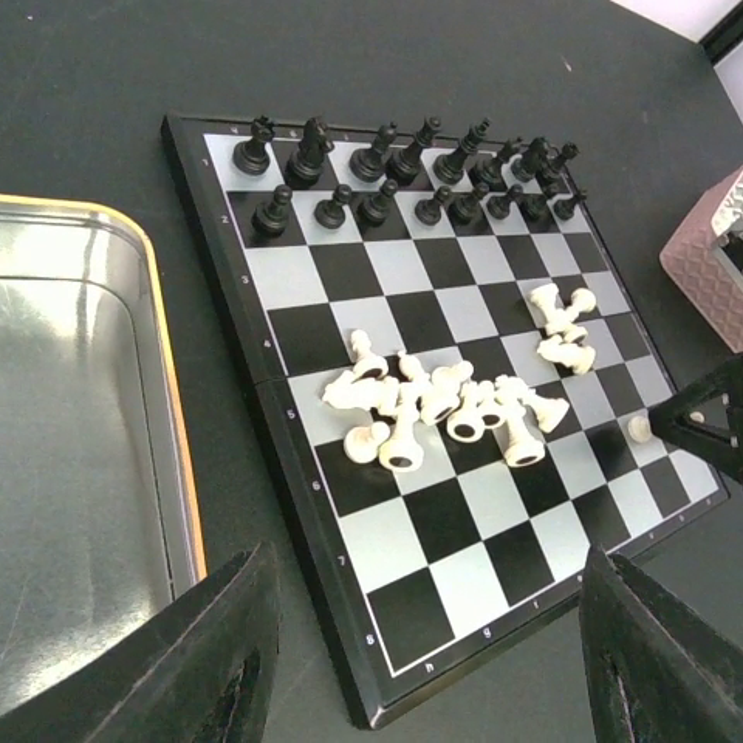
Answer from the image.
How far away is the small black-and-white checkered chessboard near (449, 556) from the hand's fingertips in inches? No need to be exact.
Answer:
7
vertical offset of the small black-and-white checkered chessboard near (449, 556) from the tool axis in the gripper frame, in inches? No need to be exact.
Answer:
down by 5
